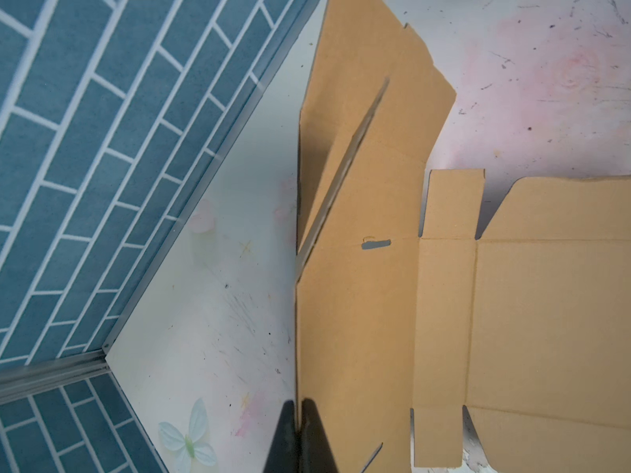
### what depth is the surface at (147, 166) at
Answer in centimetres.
About 35.9 cm.

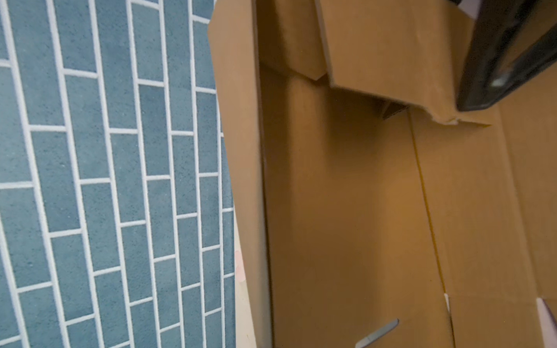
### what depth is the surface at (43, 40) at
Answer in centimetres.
About 32.4 cm.

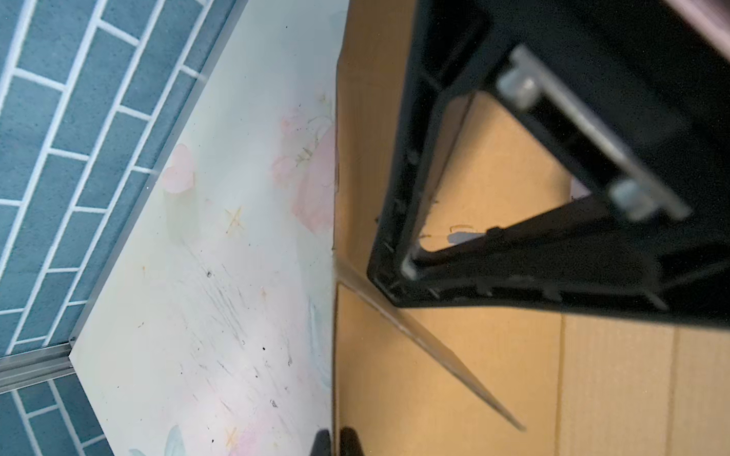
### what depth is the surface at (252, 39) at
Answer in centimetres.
About 32.5 cm.

